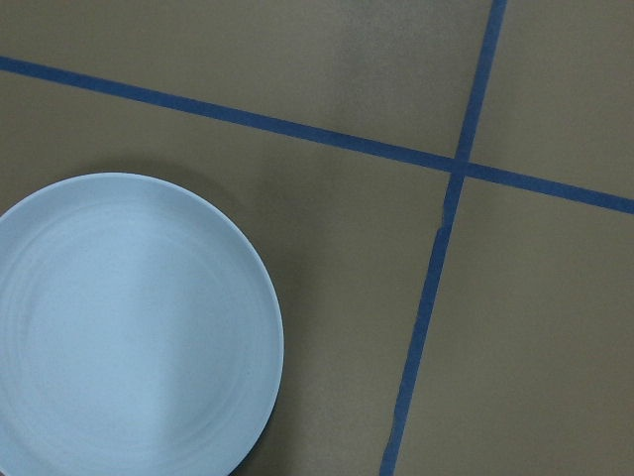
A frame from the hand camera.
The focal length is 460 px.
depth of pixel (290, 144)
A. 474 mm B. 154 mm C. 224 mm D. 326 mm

D

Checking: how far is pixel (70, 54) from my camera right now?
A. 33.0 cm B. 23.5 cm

A

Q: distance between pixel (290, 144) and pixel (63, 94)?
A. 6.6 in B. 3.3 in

A

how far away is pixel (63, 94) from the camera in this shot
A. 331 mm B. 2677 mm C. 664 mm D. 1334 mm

A

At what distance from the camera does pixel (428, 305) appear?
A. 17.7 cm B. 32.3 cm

B

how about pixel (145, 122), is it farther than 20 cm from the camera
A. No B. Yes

B

